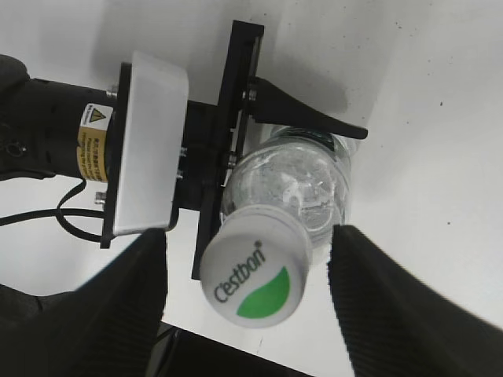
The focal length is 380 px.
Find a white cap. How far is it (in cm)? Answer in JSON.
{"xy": [255, 262], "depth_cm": 10.6}
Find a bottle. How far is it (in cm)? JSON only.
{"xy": [287, 192], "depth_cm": 14.9}
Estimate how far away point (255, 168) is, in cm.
16.2
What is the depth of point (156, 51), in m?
0.287
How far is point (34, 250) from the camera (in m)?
0.372
